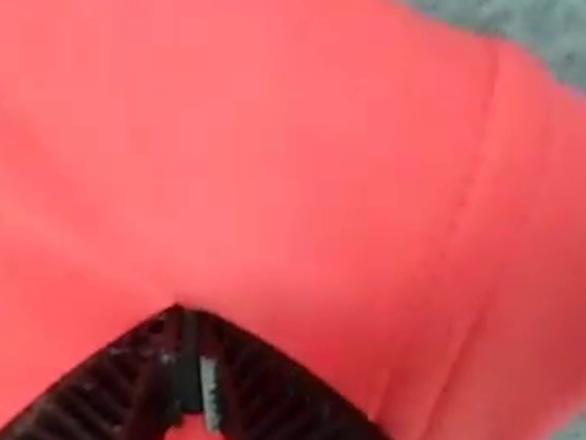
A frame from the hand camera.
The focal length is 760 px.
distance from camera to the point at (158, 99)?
10.3 cm
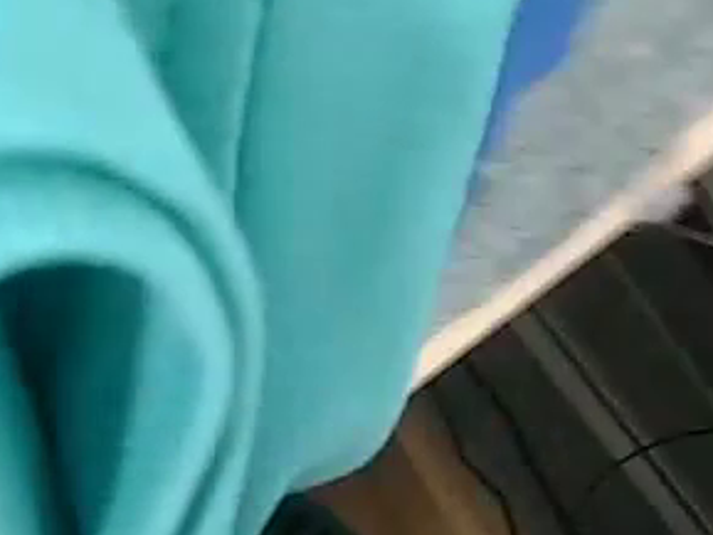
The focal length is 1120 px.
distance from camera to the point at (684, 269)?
113.8 cm
